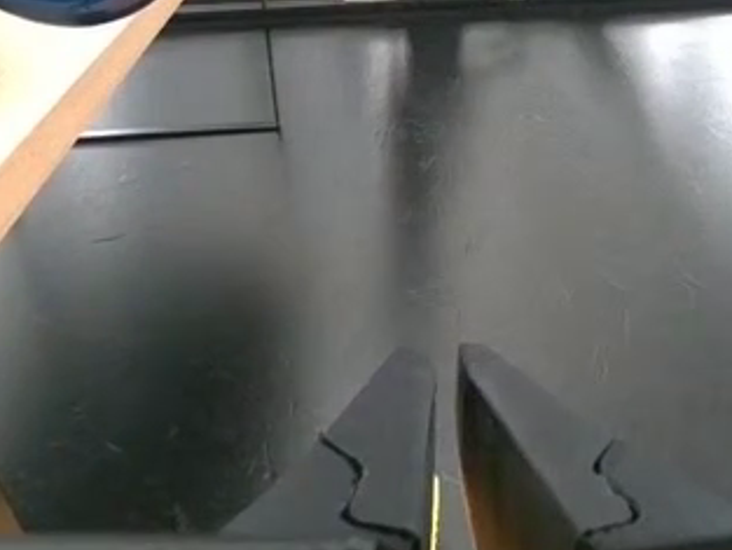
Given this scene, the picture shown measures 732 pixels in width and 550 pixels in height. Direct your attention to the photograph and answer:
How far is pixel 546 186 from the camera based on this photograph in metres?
0.416

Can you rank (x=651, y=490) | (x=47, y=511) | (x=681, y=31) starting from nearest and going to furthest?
(x=651, y=490) → (x=47, y=511) → (x=681, y=31)

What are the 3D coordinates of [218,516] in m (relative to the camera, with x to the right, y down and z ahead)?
(-0.048, 0.078, 0.248)

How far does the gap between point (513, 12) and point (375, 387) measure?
0.663m

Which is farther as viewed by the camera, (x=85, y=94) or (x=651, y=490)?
(x=85, y=94)

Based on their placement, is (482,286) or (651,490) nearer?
(651,490)

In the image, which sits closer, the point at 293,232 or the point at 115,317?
the point at 115,317

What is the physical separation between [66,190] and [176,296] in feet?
0.474

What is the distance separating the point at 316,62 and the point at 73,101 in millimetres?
455

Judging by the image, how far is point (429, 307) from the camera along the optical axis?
334 mm

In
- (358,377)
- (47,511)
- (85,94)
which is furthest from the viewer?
(358,377)

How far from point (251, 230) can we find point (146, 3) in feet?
0.787

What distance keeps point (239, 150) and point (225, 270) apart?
134 mm

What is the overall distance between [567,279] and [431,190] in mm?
107

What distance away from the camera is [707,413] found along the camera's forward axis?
27.1 centimetres

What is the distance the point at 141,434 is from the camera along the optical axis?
0.281m

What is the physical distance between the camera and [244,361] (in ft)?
1.020

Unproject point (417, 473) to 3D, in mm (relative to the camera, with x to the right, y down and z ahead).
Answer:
(5, 18, 68)

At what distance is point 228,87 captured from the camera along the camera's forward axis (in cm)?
56.6

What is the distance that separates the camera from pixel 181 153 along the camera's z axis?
47.9cm

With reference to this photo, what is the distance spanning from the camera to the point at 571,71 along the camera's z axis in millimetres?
559

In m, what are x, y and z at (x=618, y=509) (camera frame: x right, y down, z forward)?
(0.020, 0.019, 0.061)

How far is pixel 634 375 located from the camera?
0.947ft
